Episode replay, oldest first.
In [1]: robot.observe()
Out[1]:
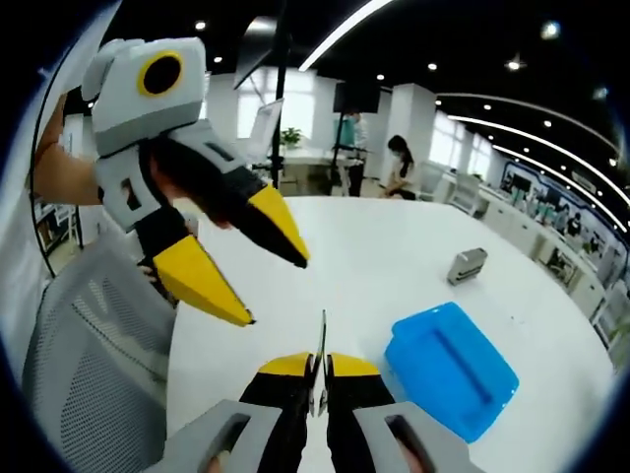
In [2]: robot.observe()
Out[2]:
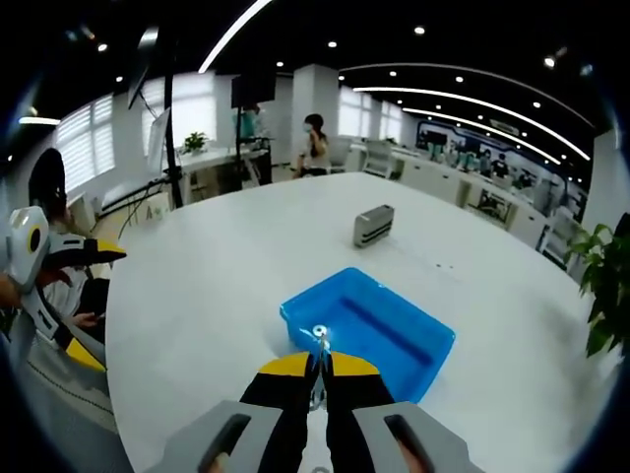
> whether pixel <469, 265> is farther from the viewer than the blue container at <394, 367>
Yep.
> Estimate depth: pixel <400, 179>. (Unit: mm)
2657
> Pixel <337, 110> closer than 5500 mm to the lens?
Yep.
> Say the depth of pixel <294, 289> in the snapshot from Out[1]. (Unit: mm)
326
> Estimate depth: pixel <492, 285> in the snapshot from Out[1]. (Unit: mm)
373
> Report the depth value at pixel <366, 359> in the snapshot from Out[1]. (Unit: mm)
227
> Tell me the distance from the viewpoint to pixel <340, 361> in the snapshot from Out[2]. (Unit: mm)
97
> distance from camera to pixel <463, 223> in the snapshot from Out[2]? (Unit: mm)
603
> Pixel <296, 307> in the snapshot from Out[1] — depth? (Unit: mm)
293
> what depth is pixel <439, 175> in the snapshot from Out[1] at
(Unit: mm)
1991
